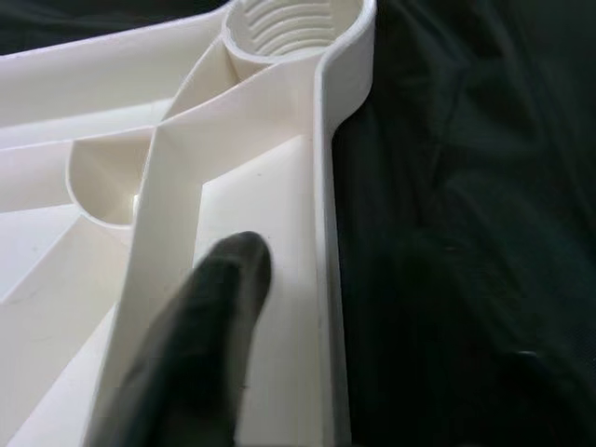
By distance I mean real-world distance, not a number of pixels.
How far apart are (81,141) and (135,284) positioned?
72mm

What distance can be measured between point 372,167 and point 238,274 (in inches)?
2.77

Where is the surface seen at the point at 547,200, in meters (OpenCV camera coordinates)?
(0.070, -0.006, 0.109)

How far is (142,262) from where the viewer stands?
0.372 feet

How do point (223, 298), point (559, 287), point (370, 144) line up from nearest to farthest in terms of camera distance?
point (223, 298) < point (559, 287) < point (370, 144)

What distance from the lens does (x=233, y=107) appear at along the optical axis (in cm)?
12.4

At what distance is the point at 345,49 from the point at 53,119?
0.14 metres

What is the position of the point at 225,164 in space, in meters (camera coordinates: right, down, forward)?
(-0.029, -0.022, 0.148)

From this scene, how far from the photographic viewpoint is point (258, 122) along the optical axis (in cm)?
12.9

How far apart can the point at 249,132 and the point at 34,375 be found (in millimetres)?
101

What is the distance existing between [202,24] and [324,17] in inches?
2.14

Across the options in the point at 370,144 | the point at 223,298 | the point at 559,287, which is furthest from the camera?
the point at 370,144

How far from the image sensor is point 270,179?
0.13 metres

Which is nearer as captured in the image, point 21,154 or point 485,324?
point 485,324

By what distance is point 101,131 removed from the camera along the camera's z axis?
143mm

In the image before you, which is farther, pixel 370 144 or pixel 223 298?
pixel 370 144

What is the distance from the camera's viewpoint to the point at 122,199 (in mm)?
127

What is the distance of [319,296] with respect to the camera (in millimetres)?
66

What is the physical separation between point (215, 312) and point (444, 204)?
0.07 m

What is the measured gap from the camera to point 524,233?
9.9cm

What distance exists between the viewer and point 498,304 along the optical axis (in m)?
0.08

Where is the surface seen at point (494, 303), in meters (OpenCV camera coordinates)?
(0.039, 0.016, 0.077)

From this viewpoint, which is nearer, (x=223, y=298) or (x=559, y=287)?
(x=223, y=298)
